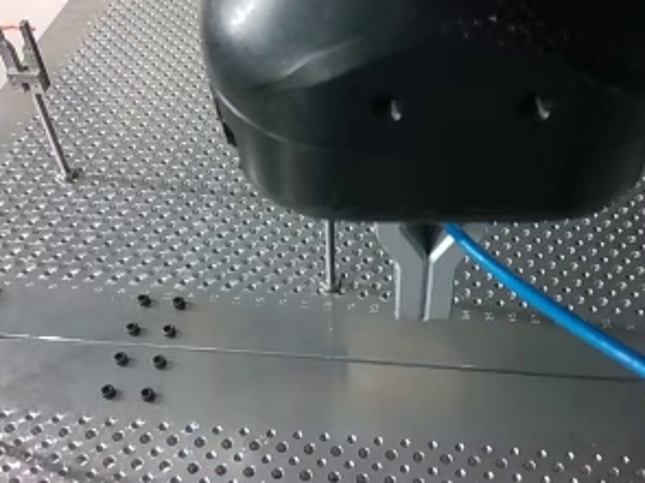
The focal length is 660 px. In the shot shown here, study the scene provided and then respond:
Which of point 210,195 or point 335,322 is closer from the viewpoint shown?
point 335,322

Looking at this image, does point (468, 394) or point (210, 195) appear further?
point (210, 195)

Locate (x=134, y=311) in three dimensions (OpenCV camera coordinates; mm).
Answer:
(-159, 60, 578)

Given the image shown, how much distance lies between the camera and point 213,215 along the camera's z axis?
65.8 cm

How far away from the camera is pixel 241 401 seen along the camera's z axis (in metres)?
0.514

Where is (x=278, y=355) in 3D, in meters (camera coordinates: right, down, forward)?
(-0.035, 0.093, 0.542)

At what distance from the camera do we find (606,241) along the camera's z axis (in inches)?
24.44

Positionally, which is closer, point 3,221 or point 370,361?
point 370,361

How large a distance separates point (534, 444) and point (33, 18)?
166.3 cm

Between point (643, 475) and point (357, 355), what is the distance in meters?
0.230

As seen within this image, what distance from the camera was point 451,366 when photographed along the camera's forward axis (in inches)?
20.87

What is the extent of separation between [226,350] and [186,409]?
0.058m

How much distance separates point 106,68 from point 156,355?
1.453ft

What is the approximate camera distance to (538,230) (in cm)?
63.4

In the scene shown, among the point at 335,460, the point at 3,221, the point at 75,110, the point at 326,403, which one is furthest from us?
the point at 75,110

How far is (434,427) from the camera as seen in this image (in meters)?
0.492

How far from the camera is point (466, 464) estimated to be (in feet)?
1.543

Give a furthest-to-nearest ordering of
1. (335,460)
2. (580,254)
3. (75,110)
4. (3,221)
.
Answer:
(75,110) > (3,221) > (580,254) > (335,460)

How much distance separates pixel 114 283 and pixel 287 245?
155mm

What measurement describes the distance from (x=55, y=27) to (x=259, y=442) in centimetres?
67.3

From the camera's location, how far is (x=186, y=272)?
0.607 meters

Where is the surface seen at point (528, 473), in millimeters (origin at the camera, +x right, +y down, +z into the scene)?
(147, 166, 464)

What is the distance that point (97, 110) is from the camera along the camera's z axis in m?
0.782
